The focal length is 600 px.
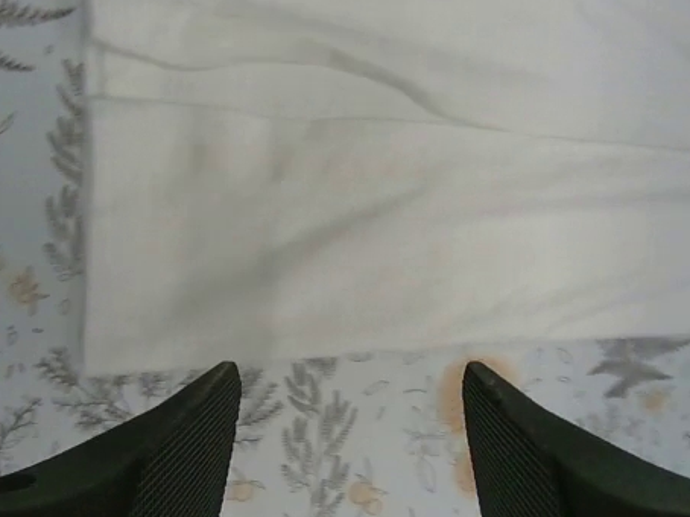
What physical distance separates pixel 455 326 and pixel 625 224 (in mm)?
115

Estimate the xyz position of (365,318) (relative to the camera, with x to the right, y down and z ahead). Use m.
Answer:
(0.010, 0.029, 0.288)

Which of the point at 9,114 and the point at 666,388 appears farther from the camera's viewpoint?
the point at 666,388

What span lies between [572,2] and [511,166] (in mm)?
88

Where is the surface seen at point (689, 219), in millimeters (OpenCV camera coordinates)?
(199, -22, 341)

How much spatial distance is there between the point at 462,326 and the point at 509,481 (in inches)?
8.19

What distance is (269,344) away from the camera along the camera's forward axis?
0.901ft

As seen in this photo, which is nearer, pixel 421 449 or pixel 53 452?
pixel 53 452

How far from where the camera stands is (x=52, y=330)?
0.25 metres

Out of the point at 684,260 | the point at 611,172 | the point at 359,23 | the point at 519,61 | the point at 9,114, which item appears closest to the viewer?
the point at 9,114

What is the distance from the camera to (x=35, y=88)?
0.24 meters

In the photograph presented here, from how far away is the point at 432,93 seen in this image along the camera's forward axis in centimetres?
28.7

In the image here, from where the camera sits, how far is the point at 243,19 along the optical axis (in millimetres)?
259

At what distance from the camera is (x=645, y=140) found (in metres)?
0.33

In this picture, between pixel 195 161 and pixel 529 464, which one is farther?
pixel 195 161

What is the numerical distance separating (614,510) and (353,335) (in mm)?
229

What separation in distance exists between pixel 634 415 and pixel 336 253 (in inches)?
8.25

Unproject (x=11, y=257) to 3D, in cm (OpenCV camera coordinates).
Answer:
(-13.4, 0.0, 24.0)

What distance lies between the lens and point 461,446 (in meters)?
0.31

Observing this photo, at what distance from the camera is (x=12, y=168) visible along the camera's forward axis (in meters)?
0.24

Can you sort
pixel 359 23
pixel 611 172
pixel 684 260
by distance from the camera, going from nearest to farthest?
pixel 359 23 < pixel 611 172 < pixel 684 260

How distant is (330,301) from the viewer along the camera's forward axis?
28.2cm

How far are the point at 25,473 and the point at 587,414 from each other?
0.32 m
